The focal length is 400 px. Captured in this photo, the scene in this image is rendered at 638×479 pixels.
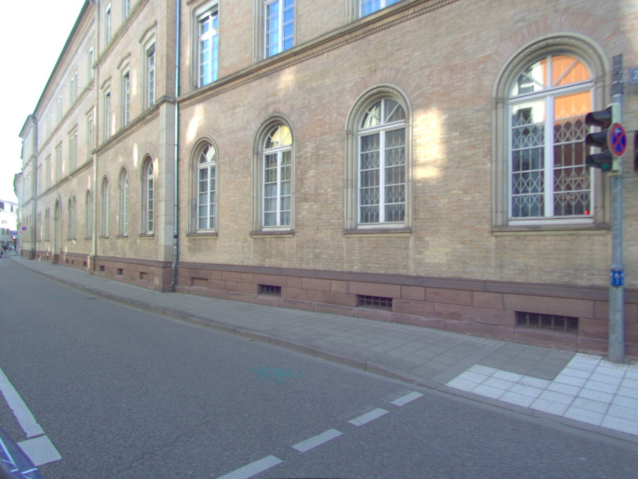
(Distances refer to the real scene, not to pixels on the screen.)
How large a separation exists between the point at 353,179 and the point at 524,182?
3.19m

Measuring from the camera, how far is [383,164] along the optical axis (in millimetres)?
8089

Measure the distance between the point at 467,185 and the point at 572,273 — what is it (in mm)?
2042

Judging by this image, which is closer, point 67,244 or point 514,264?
point 514,264

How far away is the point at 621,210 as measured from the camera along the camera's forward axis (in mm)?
5270

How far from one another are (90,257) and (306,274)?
17.1m

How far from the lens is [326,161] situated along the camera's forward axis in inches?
343

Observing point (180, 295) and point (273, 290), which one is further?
point (180, 295)

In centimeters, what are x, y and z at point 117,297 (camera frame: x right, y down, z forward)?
(-596, 167, 1168)

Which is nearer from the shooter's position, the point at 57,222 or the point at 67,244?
the point at 67,244

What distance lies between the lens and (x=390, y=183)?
7963mm

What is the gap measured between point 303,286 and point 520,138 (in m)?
5.13

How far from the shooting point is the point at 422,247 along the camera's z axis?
24.0ft

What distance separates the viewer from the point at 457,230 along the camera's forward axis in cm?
689

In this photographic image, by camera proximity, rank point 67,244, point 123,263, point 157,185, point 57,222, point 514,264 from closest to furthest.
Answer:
point 514,264 → point 157,185 → point 123,263 → point 67,244 → point 57,222

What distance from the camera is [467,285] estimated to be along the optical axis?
6714 mm

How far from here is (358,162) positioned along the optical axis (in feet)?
27.6

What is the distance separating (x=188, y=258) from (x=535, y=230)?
30.9ft

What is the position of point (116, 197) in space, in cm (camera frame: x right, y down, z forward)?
(-857, -170, 1665)

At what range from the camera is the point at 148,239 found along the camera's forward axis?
1361 cm

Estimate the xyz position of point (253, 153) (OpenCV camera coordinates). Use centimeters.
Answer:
(-168, -216, 1024)

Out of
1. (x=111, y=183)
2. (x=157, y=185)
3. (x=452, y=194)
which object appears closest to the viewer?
(x=452, y=194)

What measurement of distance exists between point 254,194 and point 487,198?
18.9 ft
